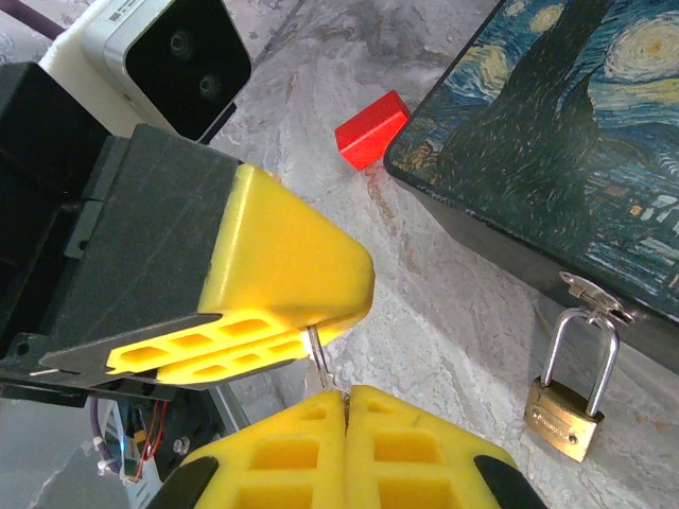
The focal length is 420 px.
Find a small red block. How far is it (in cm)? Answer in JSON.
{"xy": [371, 128], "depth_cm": 32.7}
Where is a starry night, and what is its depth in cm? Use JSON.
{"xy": [594, 138], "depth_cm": 15.7}
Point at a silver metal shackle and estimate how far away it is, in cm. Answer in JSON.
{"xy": [606, 371], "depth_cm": 16.4}
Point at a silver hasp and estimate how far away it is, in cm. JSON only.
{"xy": [592, 291], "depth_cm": 14.2}
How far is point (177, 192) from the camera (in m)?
0.085
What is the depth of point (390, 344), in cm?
27.2
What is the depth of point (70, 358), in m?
0.084
